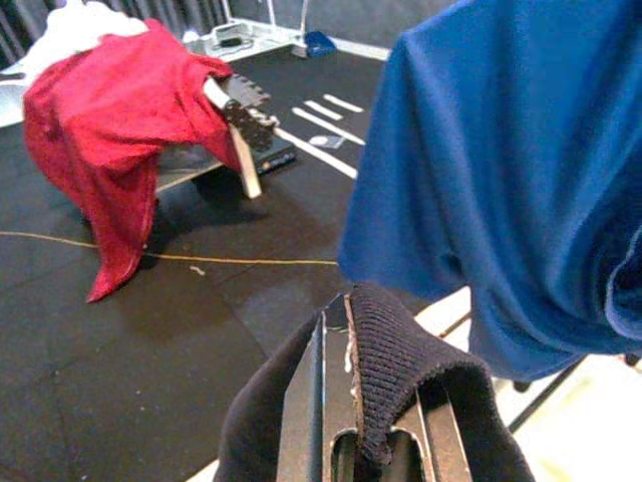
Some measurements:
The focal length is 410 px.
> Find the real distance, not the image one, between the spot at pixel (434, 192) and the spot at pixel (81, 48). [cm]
About 147.7 centimeters, straight-line.
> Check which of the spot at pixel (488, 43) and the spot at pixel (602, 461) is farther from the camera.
the spot at pixel (602, 461)
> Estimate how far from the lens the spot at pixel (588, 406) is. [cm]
The camera is 82.2 centimeters from the spot at pixel (588, 406).
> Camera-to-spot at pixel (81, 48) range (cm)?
It's about 135.4 centimeters away.
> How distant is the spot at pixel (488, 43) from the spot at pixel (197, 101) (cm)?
About 98.0 centimeters apart.
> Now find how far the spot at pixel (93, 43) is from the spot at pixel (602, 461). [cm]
It's about 176.8 centimeters.
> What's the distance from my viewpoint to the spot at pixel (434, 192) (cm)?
The depth is 33.4 centimeters.
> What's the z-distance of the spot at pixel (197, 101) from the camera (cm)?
Approximately 110.3 centimeters.
